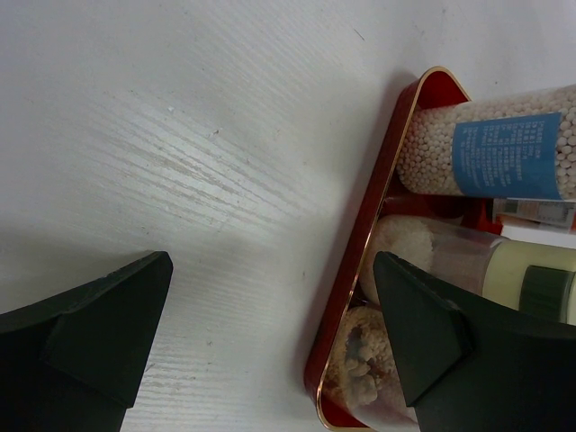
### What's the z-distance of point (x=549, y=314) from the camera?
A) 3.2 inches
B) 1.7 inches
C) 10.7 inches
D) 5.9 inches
D) 5.9 inches

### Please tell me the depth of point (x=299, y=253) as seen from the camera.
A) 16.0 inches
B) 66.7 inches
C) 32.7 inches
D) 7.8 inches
D) 7.8 inches

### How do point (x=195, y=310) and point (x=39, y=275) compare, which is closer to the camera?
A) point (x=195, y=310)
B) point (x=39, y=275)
B) point (x=39, y=275)

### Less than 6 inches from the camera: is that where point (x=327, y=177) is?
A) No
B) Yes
A) No

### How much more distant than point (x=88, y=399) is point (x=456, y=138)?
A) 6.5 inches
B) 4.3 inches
B) 4.3 inches

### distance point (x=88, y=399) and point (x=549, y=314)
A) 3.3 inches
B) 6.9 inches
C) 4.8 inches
B) 6.9 inches

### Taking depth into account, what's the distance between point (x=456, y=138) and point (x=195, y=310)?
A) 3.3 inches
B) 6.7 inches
B) 6.7 inches

